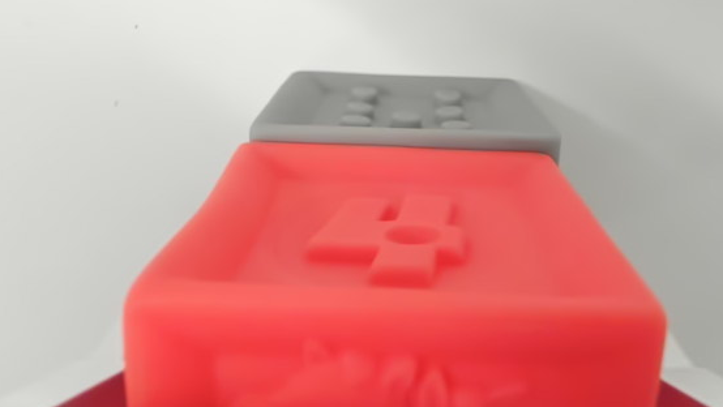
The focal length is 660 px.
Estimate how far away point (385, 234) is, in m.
0.08
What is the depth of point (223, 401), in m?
0.07
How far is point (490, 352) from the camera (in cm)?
6.4
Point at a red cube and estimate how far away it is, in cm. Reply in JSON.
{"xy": [359, 304], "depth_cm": 6.3}
